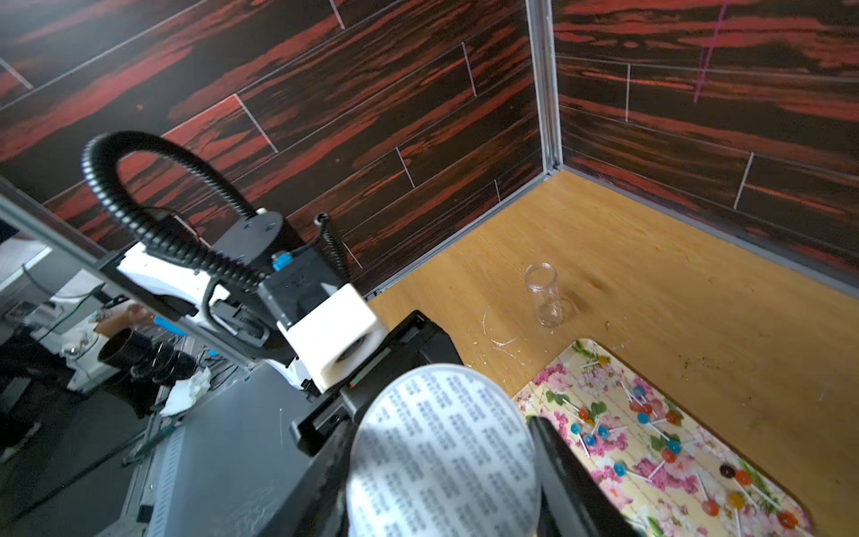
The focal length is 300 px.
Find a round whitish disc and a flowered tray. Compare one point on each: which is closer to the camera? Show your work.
Round whitish disc: at (443, 474), depth ~ 7.4 cm
Flowered tray: at (648, 453), depth ~ 40.2 cm
Depths: 7.4 < 40.2
Answer: round whitish disc
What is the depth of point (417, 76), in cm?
65.0
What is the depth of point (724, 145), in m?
0.500
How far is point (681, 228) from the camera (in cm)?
60.7
